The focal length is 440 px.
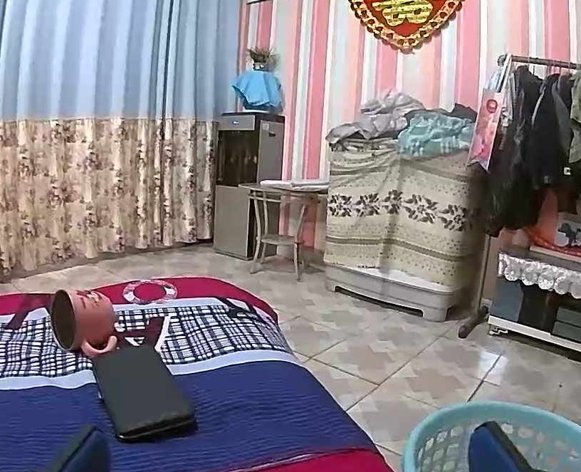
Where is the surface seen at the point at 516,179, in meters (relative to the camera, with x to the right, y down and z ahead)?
(0.961, -0.266, 1.698)

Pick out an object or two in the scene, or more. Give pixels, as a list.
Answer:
- light blue mesh basket (450, 471)

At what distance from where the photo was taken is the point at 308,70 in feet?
9.677

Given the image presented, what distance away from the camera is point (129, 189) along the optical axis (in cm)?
284.5

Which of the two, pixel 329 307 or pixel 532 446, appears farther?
pixel 329 307

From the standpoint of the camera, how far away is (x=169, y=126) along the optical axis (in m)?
2.941

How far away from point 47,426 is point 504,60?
7.372ft

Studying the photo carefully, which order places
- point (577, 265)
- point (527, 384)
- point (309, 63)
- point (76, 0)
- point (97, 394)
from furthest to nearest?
point (309, 63), point (76, 0), point (577, 265), point (527, 384), point (97, 394)

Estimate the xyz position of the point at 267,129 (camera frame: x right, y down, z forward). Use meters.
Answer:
(-0.158, -0.740, 2.993)

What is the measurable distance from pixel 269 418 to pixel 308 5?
3.098m

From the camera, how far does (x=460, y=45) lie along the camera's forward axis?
7.445ft

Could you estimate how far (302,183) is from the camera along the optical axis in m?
2.856

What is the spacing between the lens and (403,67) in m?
2.514

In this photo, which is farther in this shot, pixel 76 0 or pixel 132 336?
pixel 76 0

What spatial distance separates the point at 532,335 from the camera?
180.2cm

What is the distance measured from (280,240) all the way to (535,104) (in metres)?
1.809

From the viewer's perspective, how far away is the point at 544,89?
1.629 metres

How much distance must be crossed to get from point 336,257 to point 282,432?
202.6 centimetres
